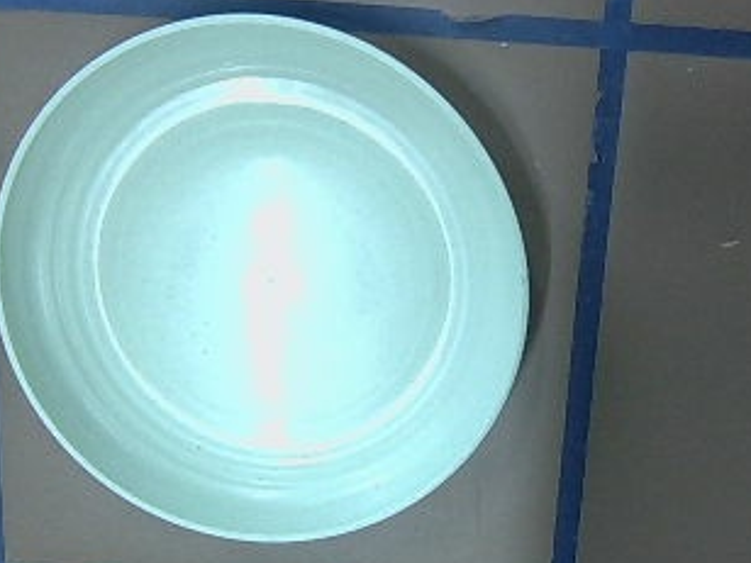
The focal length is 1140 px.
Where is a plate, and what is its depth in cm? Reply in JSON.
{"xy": [259, 262], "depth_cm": 42.8}
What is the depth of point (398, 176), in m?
0.416
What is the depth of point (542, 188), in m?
0.423
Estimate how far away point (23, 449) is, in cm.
45.9
